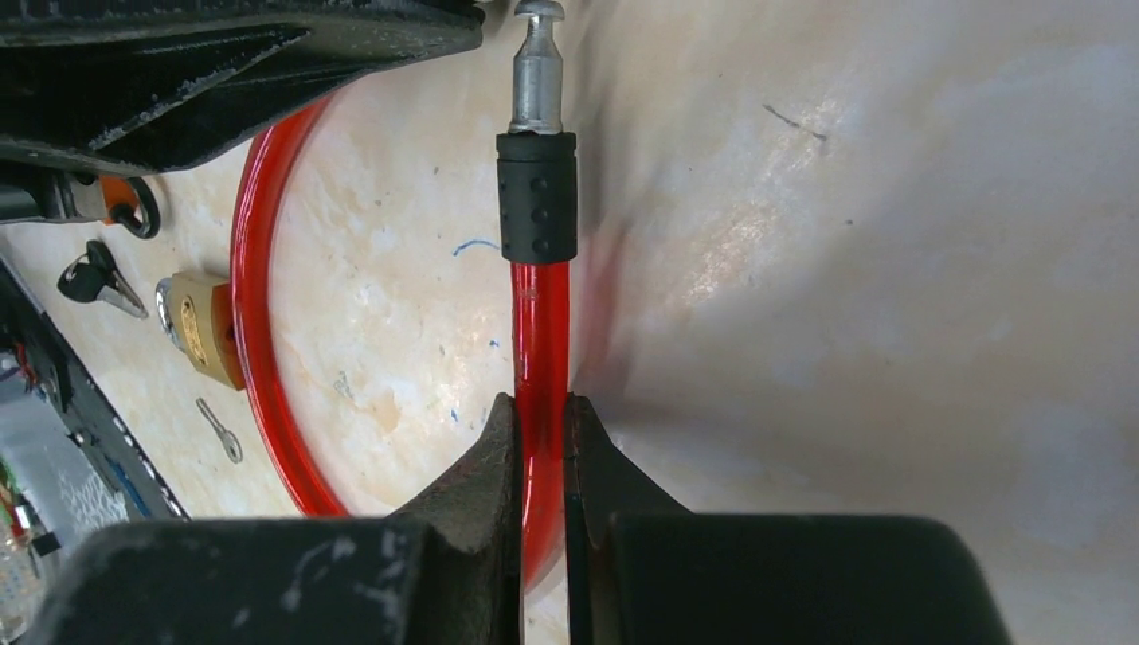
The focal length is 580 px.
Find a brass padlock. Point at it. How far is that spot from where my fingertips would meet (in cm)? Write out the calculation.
Where the fingertips would meet: pixel (554, 407), depth ≈ 14.9 cm
Brass padlock: pixel (195, 305), depth ≈ 24.4 cm
Forward = object depth - fingertip depth = 24.4 - 14.9 = 9.5 cm
Right of the fingertips ≈ -15.5 cm
Down from the fingertips ≈ -2.9 cm
Total distance = √(forward² + right² + down²) = √(9.5² + (-15.5)² + (-2.9)²) = 18.4 cm
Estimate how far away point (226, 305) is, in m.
0.24
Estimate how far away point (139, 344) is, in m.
0.35
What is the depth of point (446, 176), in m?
0.15
